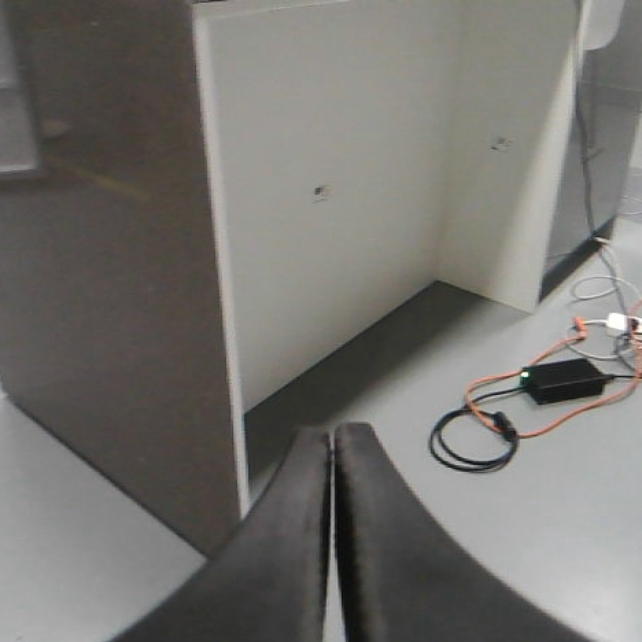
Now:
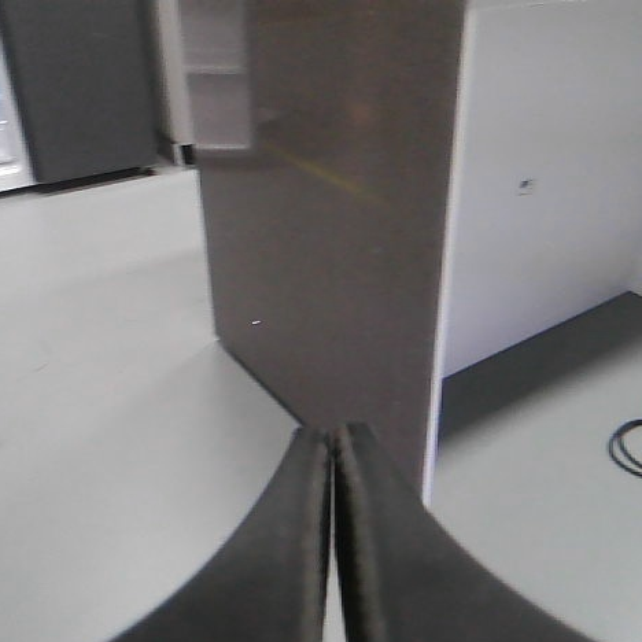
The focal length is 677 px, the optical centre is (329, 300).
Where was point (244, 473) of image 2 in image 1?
[44, 552]
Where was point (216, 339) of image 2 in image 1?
[3, 396]
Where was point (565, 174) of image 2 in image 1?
[358, 177]
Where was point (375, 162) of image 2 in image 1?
[131, 194]
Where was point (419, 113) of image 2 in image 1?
[165, 138]
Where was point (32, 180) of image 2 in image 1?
out of view
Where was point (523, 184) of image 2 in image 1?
[317, 191]
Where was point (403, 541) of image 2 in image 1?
on the gripper
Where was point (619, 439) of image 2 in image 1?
[438, 435]
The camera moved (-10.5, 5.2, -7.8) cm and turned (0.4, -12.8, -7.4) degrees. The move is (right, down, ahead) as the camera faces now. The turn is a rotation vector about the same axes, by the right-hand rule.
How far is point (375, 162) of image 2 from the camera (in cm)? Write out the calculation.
Same point in image 1: (131, 194)
Lens distortion: small
With the camera's turn undone = (131, 194) rotated by (-0.4, 12.8, 7.4) degrees = (302, 188)
Shift in x = 302 - 375 = -73 px
Pixels from centre = 302 - 329 = -27 px
Depth = (focal length * move right - pixels from centre * move ahead) / shift = (677 * (-10.5) - (-27) * (-7.8)) / (-73) = (-7108.5 - 210.6) / (-73) = -7319.1 / (-73) = 100.3 cm
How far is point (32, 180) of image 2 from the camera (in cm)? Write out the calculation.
Same point in image 1: out of view, so can't triangulate
Depth by eye: about 263.0 cm
